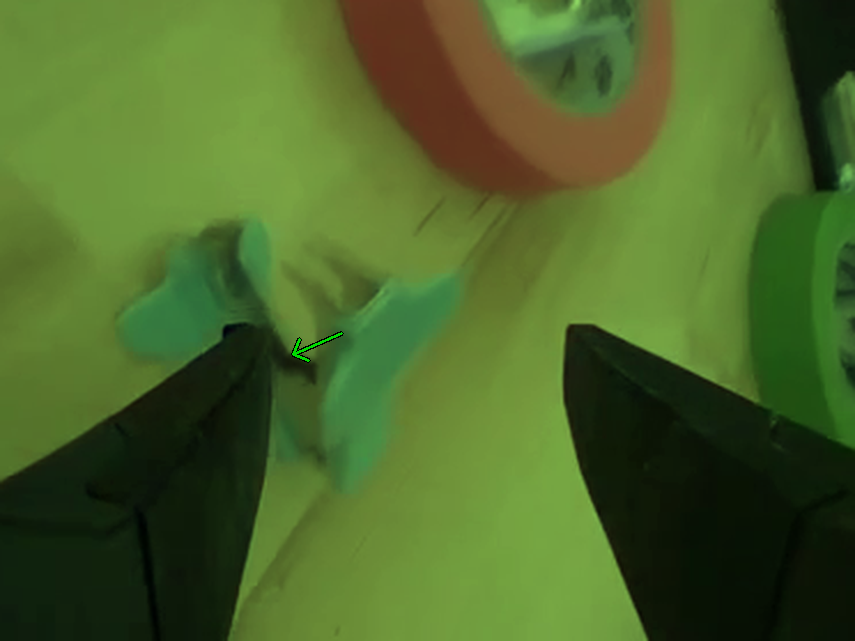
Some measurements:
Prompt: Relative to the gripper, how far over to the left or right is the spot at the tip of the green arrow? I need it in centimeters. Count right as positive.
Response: -2.2

